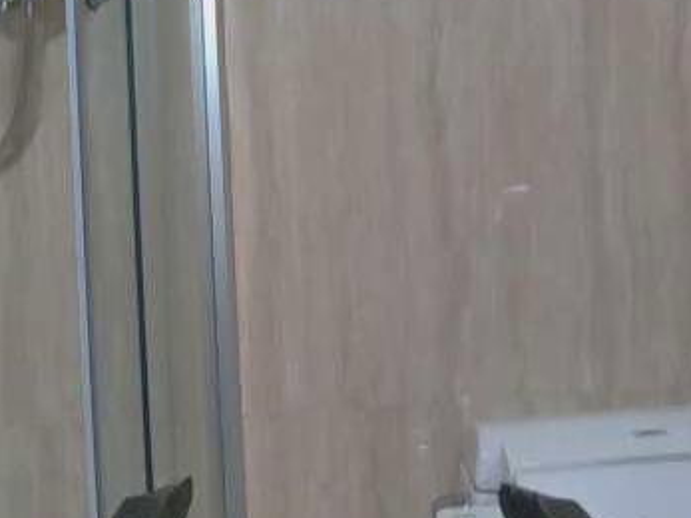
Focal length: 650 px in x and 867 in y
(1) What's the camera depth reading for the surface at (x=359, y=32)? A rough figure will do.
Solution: 1128 millimetres
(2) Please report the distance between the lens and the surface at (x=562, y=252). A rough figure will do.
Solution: 1092 millimetres
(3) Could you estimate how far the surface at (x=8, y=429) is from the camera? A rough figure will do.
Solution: 1112 millimetres
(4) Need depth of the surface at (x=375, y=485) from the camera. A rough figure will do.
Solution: 1064 millimetres
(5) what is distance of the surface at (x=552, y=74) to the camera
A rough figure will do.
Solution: 1114 millimetres
